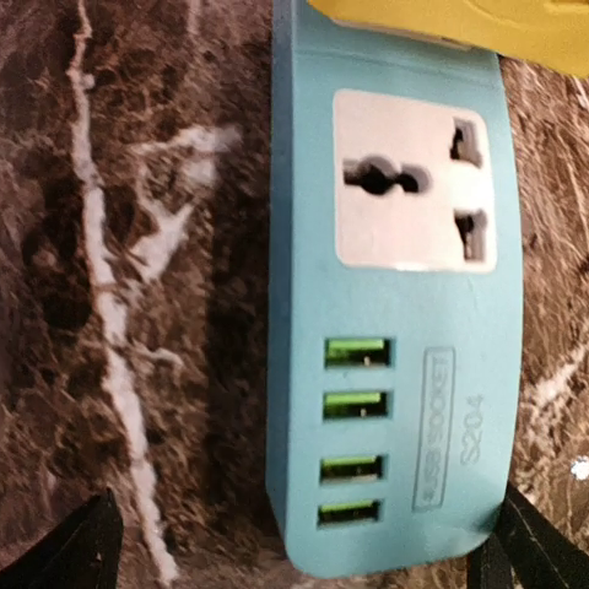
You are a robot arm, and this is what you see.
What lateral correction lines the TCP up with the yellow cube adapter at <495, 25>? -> right 1.3 inches
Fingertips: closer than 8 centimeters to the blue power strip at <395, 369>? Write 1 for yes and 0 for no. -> 1
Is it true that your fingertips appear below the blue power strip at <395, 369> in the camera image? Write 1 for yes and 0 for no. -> 1
